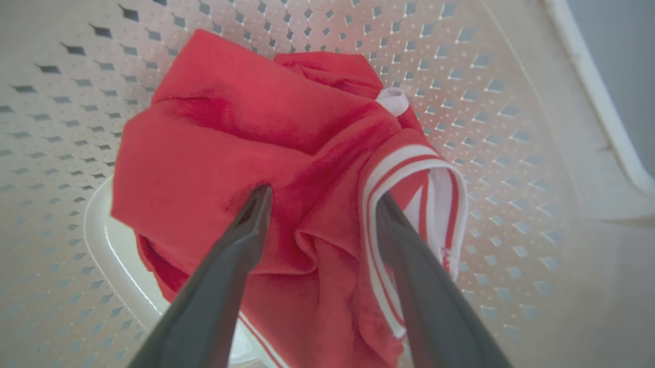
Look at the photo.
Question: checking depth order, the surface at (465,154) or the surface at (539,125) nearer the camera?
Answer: surface at (539,125)

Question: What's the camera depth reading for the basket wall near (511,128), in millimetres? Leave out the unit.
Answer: 127

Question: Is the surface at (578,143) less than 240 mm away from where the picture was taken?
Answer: yes

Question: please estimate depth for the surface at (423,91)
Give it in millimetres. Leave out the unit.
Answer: 168

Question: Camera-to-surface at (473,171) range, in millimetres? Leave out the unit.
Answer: 162

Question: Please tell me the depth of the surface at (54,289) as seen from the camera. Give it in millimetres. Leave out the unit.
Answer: 144

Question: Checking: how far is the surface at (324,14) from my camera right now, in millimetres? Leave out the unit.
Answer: 147

